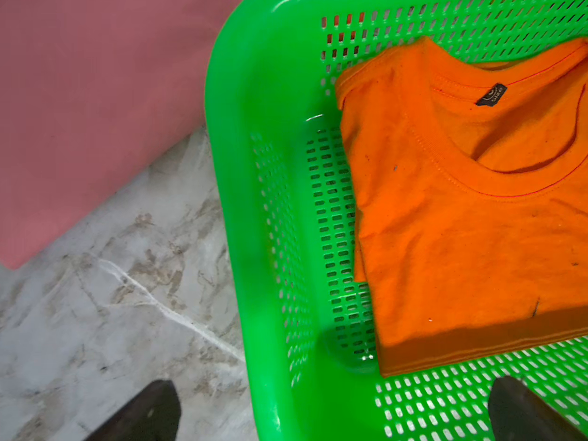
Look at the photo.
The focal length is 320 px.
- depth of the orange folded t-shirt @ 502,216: 212 mm
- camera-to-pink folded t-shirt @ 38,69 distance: 259 mm
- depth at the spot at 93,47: 258 mm
